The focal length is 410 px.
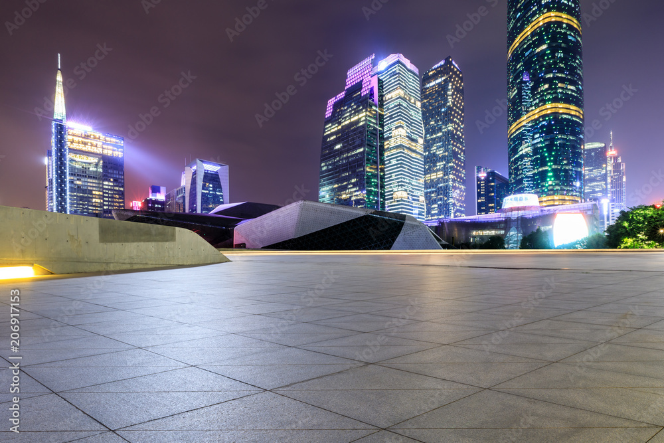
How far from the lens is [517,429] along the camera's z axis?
2.53m

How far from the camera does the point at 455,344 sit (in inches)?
181

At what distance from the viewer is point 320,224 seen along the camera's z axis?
63.6m

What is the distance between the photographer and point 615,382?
129 inches

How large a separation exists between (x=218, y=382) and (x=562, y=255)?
33231 millimetres

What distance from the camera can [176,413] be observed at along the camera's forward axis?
9.16ft

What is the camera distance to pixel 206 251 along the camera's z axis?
2205cm

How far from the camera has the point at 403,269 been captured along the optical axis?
1672 cm

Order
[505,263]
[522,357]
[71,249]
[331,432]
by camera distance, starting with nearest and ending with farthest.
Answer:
1. [331,432]
2. [522,357]
3. [71,249]
4. [505,263]

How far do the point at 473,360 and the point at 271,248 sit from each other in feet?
214

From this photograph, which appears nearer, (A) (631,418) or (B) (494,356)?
(A) (631,418)

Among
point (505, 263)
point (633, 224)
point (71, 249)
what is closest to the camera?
point (71, 249)

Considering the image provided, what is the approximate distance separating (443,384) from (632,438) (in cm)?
124

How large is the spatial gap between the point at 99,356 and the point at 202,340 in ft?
3.52

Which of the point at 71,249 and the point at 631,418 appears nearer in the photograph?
the point at 631,418

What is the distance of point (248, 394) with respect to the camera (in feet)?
10.2

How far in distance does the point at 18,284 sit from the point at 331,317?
9.88 m

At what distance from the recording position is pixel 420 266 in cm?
1875

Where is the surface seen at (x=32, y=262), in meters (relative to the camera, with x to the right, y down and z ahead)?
(-10.16, 1.40, 13.85)

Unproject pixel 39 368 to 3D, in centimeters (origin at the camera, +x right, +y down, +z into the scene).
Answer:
(-272, 136, 380)

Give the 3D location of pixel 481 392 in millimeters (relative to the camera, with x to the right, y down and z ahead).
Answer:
(1135, 1299, 3098)

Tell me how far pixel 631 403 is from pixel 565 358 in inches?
45.2
